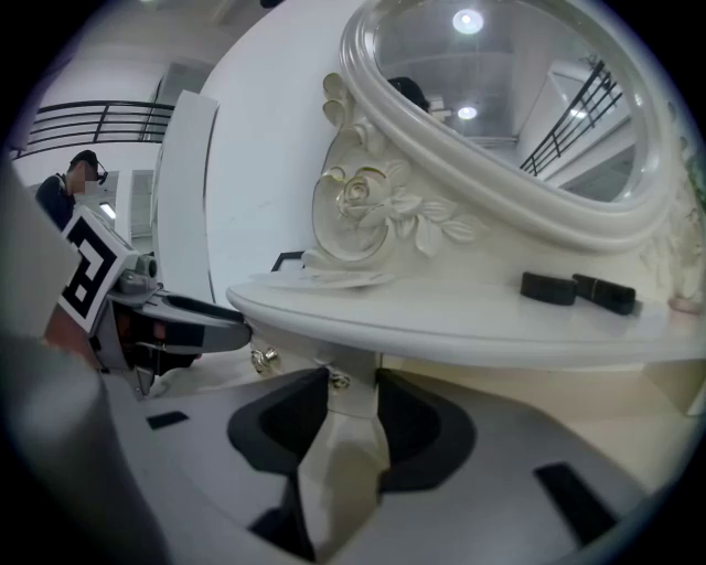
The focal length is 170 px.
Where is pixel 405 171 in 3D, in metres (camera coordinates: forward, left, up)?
(0.156, -0.056, 0.123)

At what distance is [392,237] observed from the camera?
7.06 inches

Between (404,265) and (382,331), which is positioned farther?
(404,265)

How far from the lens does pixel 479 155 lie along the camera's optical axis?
107 mm

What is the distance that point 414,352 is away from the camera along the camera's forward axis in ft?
0.207

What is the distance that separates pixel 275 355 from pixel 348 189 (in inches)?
7.36

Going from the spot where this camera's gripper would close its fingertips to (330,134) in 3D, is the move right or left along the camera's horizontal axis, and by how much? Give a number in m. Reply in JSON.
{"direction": "left", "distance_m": 0.036}

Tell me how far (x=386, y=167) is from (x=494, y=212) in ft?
0.399

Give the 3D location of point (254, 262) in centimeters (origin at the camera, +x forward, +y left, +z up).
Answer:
(43.7, 28.8, 6.6)

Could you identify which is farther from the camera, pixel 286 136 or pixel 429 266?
pixel 286 136

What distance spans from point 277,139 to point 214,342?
1.541ft

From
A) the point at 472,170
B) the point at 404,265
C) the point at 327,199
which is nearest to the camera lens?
the point at 472,170

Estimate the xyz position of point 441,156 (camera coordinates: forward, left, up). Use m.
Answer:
(0.125, -0.084, 0.123)

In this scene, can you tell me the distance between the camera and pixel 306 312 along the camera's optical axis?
8.9 cm

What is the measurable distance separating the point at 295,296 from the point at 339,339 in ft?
0.185

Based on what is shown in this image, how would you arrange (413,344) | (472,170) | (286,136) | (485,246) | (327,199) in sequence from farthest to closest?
1. (286,136)
2. (327,199)
3. (485,246)
4. (472,170)
5. (413,344)

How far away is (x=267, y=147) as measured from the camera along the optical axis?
1.115 feet

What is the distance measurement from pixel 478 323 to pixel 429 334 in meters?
0.030

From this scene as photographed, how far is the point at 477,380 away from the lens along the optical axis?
0.434 ft

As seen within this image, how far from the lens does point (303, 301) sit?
0.346 feet

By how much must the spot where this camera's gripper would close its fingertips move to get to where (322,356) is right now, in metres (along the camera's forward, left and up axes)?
(0.001, 0.014, 0.003)

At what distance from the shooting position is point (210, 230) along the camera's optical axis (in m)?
0.654

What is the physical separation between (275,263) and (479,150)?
0.416m

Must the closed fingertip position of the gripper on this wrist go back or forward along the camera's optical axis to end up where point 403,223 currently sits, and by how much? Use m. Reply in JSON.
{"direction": "forward", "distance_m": 0.064}

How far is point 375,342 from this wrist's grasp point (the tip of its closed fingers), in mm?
50

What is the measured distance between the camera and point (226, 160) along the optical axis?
48.2cm

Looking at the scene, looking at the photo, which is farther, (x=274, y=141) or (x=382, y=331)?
(x=274, y=141)
